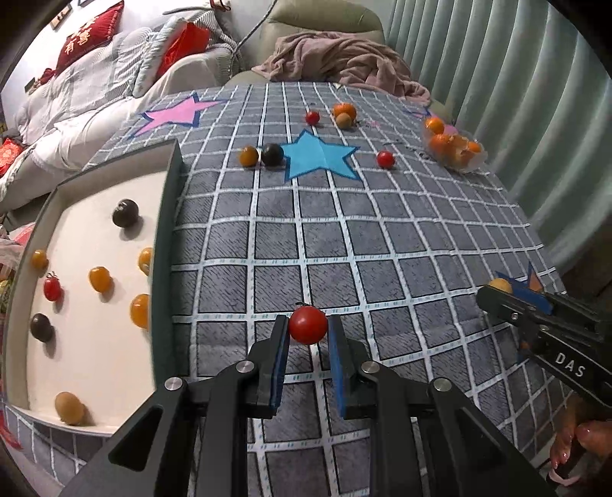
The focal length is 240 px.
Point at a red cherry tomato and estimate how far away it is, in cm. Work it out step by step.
Pixel: (306, 321)
Edge pixels: (298, 342), (317, 308)
Apparent size = √((317 − 298)² + (342 − 308)²) = 39 px
Real size ≈ 1.9 cm
Depth = focal length × real size / apparent size = 240 × 1.9 / 39 = 11.7 cm
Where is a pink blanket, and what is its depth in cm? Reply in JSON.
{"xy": [287, 64], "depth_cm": 65.6}
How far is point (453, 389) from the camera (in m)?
0.060
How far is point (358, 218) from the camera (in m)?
0.212
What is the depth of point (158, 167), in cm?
23.0
